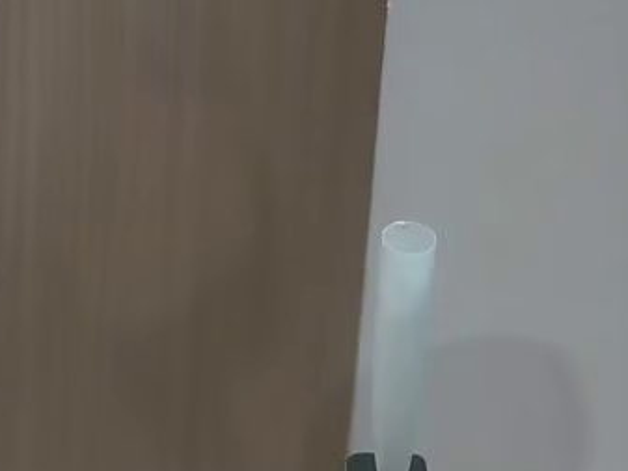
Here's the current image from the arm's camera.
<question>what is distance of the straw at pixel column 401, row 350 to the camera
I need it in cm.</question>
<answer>14.4 cm</answer>
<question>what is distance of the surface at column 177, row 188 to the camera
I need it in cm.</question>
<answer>56.8 cm</answer>
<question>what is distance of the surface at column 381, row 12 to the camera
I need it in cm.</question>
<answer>81.0 cm</answer>
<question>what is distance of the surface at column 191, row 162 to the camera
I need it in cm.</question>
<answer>57.8 cm</answer>
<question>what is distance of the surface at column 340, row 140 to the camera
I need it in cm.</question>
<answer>76.8 cm</answer>
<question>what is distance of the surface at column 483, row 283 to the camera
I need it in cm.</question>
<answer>76.7 cm</answer>
